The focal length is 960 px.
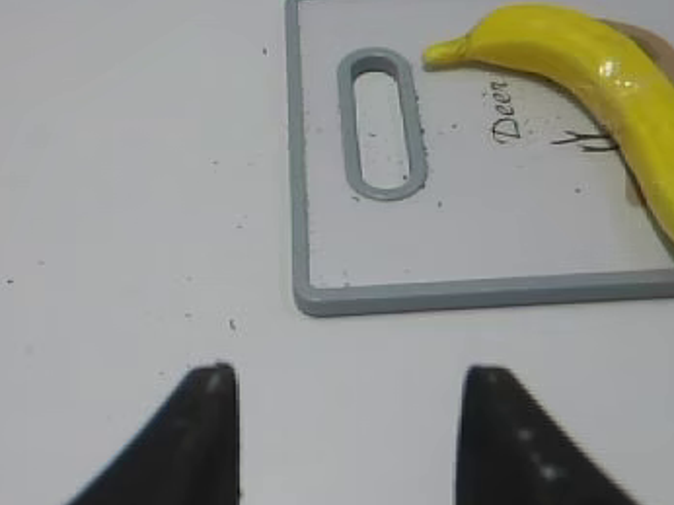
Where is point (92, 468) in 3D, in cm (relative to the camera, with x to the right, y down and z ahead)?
(-9.3, 8.1, 37.0)

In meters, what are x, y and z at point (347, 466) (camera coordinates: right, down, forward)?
(0.004, 0.080, 0.369)

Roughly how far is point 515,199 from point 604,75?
75 mm

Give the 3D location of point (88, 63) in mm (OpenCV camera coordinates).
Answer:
(-135, -103, 514)

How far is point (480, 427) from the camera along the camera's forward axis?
0.109 metres

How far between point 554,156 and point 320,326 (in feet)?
0.471

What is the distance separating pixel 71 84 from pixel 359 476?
267mm

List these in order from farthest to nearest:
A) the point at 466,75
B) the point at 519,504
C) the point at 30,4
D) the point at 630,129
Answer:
the point at 30,4, the point at 466,75, the point at 630,129, the point at 519,504

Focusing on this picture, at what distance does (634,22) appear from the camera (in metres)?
0.518

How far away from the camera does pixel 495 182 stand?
44.8 centimetres

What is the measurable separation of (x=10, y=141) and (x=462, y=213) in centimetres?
22.9

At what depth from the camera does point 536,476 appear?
0.303 ft

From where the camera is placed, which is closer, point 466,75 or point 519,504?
point 519,504

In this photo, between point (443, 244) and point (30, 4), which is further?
point (30, 4)

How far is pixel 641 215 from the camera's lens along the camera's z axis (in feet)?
1.419

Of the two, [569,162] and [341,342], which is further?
[569,162]

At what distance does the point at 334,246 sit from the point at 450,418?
0.093 metres

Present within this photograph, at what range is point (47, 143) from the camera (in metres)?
0.477

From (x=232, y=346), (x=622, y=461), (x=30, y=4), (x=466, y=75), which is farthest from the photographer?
(x=30, y=4)

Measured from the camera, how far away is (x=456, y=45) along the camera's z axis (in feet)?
1.606

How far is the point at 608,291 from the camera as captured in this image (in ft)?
1.345

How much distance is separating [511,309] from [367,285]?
0.205 feet

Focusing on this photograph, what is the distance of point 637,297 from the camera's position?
0.414 m
